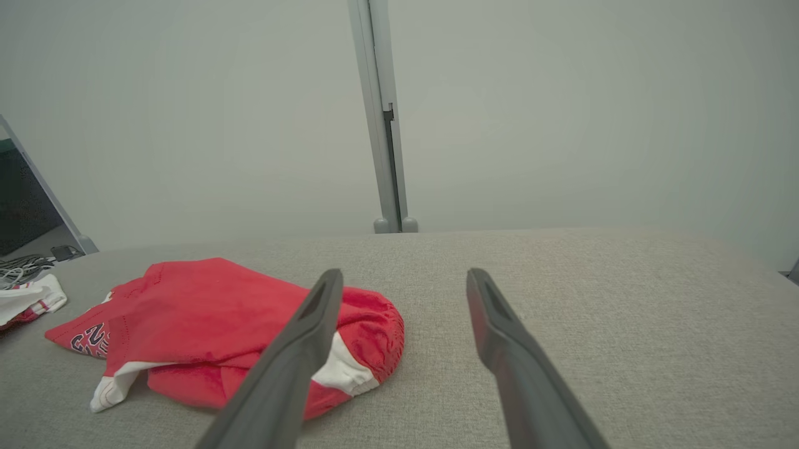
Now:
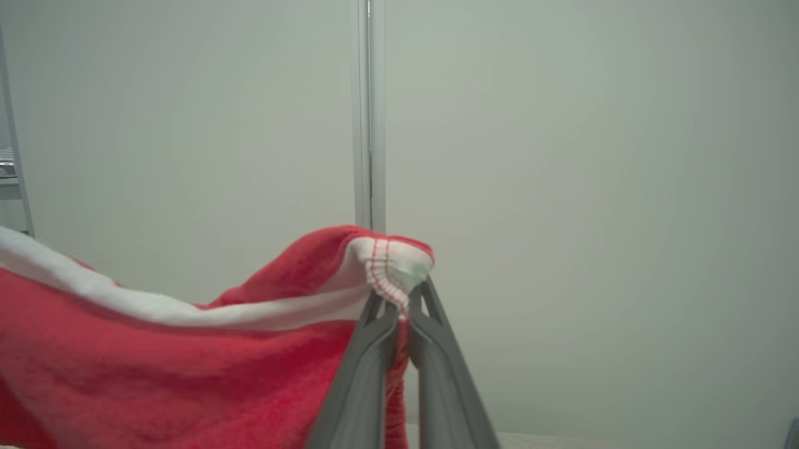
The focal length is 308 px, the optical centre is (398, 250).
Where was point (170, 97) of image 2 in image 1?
out of view
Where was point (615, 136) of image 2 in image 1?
out of view
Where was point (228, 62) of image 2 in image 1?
out of view
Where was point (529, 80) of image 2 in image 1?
out of view
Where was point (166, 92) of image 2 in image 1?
out of view
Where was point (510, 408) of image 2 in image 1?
[535, 226]
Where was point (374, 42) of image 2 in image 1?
out of view
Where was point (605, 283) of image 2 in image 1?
[650, 70]
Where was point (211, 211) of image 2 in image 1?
[183, 48]
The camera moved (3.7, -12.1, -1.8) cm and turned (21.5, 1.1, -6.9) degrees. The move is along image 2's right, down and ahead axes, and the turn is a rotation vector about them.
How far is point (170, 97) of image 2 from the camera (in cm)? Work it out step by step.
Same point in image 1: out of view, so can't triangulate
Depth by eye ≈ 71.8 cm
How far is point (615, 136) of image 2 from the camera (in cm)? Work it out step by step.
Same point in image 1: out of view, so can't triangulate
Depth by eye ≈ 58.1 cm
